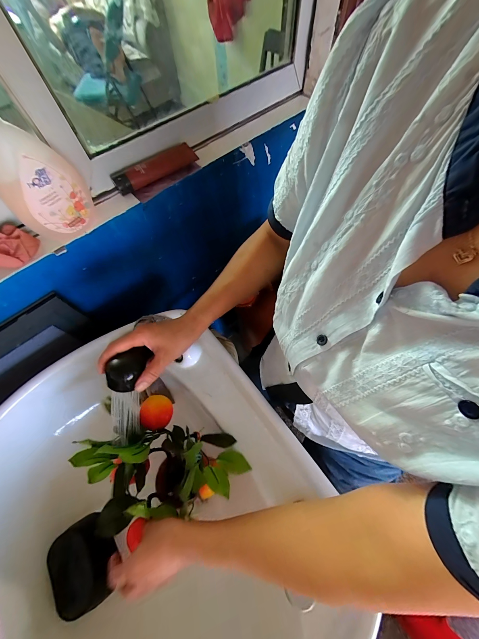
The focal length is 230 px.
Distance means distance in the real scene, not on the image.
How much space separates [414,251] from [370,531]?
226mm

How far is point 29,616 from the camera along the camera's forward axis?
14.15 inches

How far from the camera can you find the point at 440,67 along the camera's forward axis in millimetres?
146

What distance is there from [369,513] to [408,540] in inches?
1.49

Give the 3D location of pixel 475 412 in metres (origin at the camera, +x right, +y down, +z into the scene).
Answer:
(0.140, 0.055, 0.139)

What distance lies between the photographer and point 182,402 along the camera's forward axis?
0.560m

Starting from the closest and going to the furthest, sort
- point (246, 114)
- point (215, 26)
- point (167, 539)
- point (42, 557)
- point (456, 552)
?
1. point (456, 552)
2. point (167, 539)
3. point (42, 557)
4. point (246, 114)
5. point (215, 26)

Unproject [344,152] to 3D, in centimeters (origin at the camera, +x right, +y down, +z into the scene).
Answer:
(8.6, -13.7, 19.1)

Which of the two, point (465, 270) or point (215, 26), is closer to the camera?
point (465, 270)

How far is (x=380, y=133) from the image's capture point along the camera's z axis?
17.2 cm

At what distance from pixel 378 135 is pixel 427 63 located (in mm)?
39

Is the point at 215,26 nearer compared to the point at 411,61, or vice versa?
the point at 411,61

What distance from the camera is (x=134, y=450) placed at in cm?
34.5

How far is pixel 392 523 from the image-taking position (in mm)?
185

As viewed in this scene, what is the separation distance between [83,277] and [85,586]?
526 mm

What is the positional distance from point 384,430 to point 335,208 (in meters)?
0.193

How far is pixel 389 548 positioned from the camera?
7.13 inches

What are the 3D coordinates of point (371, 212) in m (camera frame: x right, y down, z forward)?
(0.105, -0.085, 0.185)

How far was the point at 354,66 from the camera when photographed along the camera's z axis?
17.9 cm

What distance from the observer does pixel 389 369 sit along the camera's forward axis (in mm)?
187

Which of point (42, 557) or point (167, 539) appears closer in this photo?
point (167, 539)

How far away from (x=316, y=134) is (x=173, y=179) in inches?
12.92

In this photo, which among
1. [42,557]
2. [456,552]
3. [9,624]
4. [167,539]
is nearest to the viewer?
[456,552]
